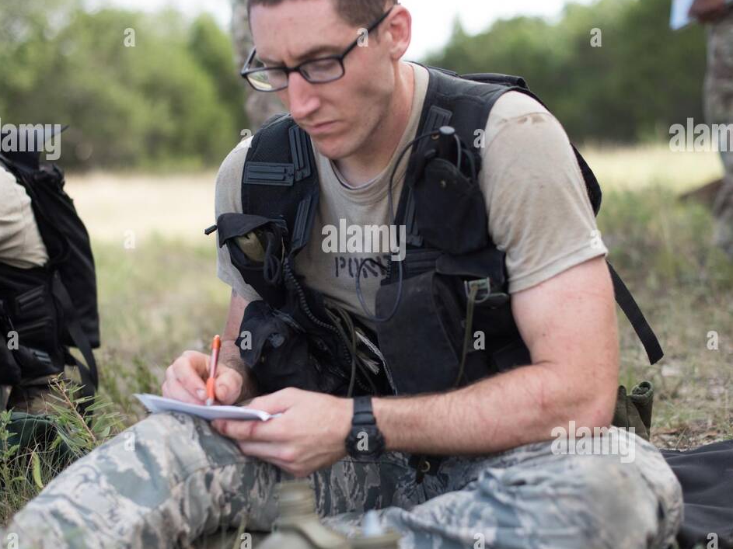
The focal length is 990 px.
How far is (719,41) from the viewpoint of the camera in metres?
6.46

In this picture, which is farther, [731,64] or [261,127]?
[731,64]

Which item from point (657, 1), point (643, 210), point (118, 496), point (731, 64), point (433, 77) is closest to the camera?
point (118, 496)

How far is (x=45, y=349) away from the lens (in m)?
4.04

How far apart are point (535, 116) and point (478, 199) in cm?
27

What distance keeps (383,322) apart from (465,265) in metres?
0.29

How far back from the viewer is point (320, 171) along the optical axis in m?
3.00

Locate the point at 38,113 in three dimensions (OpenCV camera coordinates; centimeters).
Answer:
(-1241, -609, 3739)

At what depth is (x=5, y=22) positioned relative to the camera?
2833 centimetres

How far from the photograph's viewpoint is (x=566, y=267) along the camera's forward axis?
249 cm

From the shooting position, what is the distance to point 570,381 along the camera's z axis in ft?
8.10

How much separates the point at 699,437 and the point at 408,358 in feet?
5.80

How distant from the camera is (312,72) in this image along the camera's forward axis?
2.64 m

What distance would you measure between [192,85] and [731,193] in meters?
40.6

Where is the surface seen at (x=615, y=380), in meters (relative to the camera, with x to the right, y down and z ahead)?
(0.64, 0.27, 2.53)

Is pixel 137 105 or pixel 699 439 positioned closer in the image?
pixel 699 439

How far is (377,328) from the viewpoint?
109 inches

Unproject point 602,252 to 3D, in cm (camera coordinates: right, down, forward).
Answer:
(60, -6, 250)

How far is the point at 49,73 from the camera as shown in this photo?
37423 mm

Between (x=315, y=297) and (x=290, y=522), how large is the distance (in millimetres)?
917

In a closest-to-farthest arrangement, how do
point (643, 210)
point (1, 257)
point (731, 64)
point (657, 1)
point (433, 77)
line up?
point (433, 77) → point (1, 257) → point (731, 64) → point (643, 210) → point (657, 1)

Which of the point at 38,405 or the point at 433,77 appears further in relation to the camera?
the point at 38,405

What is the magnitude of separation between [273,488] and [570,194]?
113 centimetres
